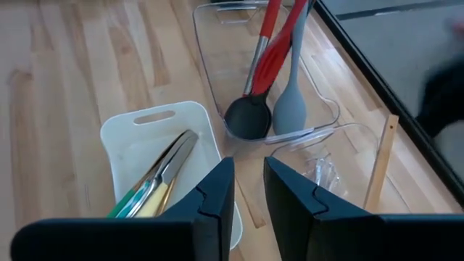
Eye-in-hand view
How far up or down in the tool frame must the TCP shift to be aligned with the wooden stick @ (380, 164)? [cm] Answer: Move 10.0 cm down.
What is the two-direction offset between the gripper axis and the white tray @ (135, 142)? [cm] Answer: Move 15.5 cm left and 8.9 cm down.
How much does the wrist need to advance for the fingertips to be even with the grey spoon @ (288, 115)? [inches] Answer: About 11.1 in.
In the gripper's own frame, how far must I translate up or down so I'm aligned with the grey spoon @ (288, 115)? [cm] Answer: Move the gripper 6.2 cm down.
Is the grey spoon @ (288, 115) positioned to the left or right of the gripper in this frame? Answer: From what I can see, right.
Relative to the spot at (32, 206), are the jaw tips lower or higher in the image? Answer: The jaw tips are higher in the image.
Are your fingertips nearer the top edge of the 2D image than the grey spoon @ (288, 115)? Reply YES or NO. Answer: NO.
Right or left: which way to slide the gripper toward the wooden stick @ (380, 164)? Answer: That's right.
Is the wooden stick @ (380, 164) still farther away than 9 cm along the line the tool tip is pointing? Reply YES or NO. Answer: YES
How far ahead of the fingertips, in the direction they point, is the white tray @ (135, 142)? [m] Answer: About 0.231 m along the axis.
